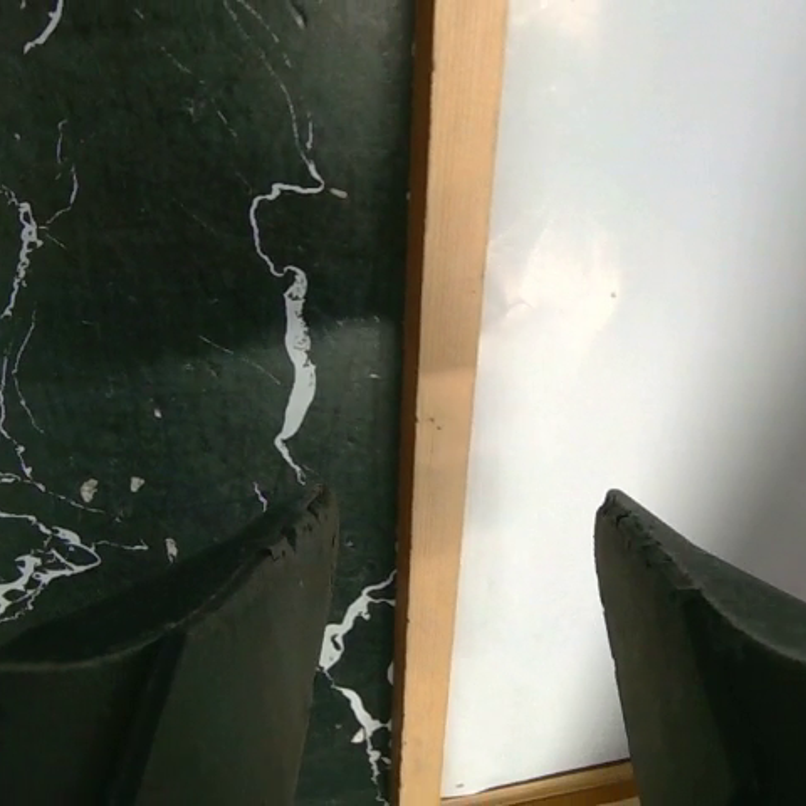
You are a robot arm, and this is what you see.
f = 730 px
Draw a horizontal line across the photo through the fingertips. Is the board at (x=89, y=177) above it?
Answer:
yes
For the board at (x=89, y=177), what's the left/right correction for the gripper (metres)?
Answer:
0.081 metres to the left
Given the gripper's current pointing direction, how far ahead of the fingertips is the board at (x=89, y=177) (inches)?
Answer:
roughly 2.2 inches
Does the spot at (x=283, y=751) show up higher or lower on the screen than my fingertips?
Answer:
lower
